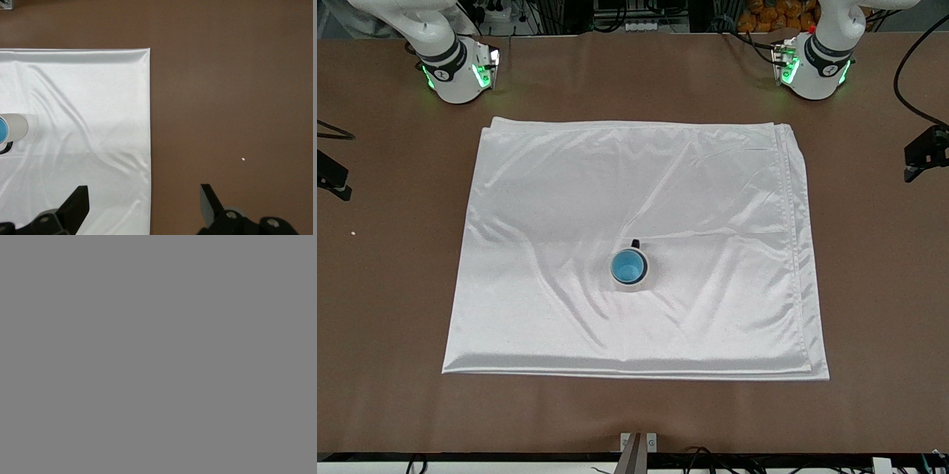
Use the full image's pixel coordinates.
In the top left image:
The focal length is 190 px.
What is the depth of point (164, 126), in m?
0.604
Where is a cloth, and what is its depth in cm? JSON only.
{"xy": [73, 122], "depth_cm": 60.7}
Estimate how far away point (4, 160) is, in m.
0.620
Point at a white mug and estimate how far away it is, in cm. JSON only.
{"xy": [17, 127], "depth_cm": 56.9}
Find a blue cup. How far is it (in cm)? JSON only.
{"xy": [1, 129], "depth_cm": 51.3}
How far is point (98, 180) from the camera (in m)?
0.620
